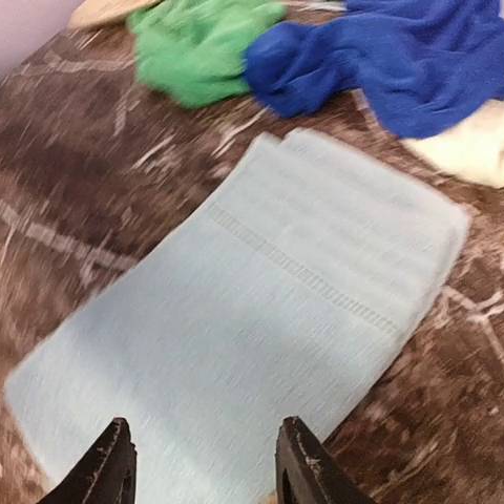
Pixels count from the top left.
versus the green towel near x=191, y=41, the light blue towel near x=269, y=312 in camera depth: closer
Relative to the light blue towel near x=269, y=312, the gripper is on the left.
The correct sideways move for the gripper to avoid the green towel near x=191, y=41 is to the right.
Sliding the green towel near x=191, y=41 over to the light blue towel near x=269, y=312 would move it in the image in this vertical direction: down.
